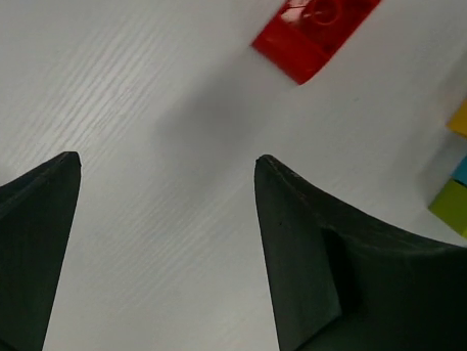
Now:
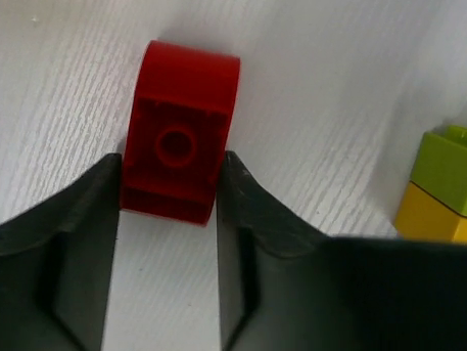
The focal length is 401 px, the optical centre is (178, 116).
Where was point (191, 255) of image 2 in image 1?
[292, 100]
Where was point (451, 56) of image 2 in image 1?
out of view
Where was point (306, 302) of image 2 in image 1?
on the gripper
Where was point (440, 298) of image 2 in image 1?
on the gripper
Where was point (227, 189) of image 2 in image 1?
on the gripper
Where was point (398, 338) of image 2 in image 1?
on the gripper
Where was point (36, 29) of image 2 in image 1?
out of view
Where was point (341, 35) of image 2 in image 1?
out of view
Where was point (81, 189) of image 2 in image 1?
on the gripper
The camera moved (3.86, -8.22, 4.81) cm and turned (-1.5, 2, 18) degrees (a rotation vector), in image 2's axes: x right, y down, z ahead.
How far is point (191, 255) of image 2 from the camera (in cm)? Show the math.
In image 1: (292, 100)
Lens distortion: small
Without the rotation = (292, 100) rotated by (1.5, -2, -18) degrees = (265, 58)
Disparity in y = 58 - 255 = -197 px
Pixels from centre = 58 - 116 = -58 px
Depth = (focal length * move down - pixels from centre * move ahead) / disparity = (401 * (-8.22) - (-58) * 4.81) / (-197) = (-3296.22 - (-278.98)) / (-197) = -3017.24 / (-197) = 15.3 cm
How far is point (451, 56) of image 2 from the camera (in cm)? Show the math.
In image 1: out of view, so can't triangulate
Estimated depth ~ 13.3 cm
